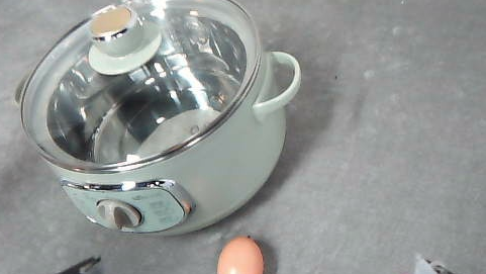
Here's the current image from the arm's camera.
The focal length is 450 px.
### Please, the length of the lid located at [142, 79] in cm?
23.5 cm

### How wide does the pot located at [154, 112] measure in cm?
23.8 cm

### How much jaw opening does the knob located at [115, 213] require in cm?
3.8 cm

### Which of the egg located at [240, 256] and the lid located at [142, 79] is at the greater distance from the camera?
The lid

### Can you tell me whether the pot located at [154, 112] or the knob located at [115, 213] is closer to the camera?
The knob

